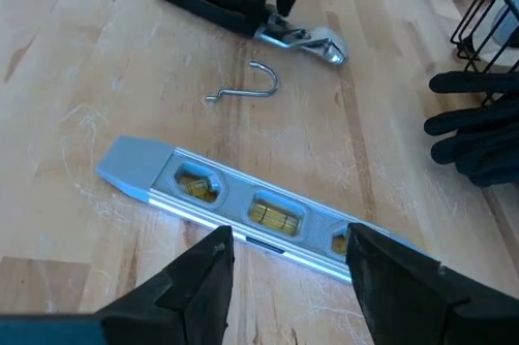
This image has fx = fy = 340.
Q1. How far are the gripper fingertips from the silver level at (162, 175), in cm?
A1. Close to 12.2 centimetres.

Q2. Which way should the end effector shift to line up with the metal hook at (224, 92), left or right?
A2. Easy: left.

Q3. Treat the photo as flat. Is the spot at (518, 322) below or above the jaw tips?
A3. In the photo, the spot at (518, 322) is below the jaw tips.

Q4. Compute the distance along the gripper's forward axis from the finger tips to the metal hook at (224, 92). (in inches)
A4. 7.6 inches along the approach axis.

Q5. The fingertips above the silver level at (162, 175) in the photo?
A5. No.

